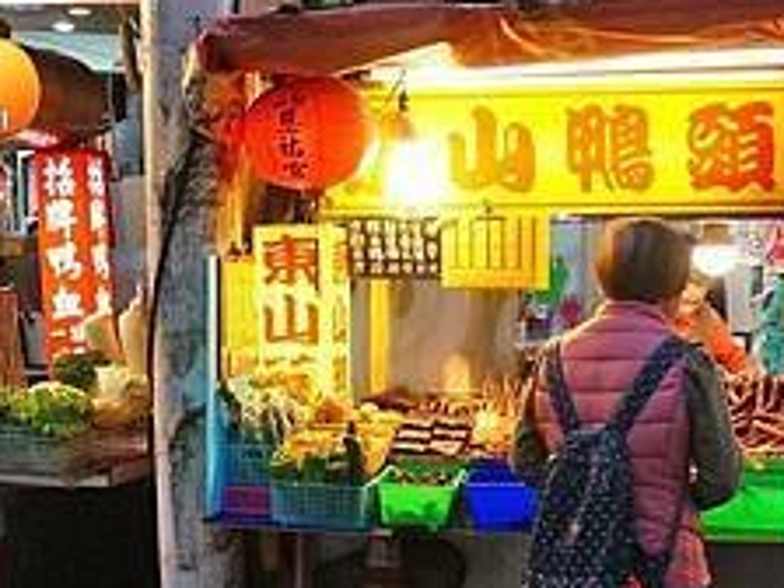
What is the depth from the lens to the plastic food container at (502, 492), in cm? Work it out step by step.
Edges: (460, 495), (534, 495)
True size across the line of sight ≈ 24.4 cm
Size in the image = 534 - 460 = 74 px
Focal length ≈ 1450 px
Depth = focal length * true size / size in the image = 1450 * 24.4 / 74 = 478.1 cm
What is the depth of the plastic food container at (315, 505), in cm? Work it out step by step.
Edges: (270, 503), (373, 508)
True size across the line of sight ≈ 33.8 cm
Size in the image = sqrt((373 - 270)^2 + (508 - 503)^2) = 103 px
Depth = focal length * true size / size in the image = 1450 * 33.8 / 103 = 475.8 cm
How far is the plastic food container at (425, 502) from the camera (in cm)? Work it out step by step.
Edges: (375, 496), (460, 496)
True size across the line of sight ≈ 28.4 cm
Size in the image = 460 - 375 = 85 px
Depth = focal length * true size / size in the image = 1450 * 28.4 / 85 = 484.5 cm
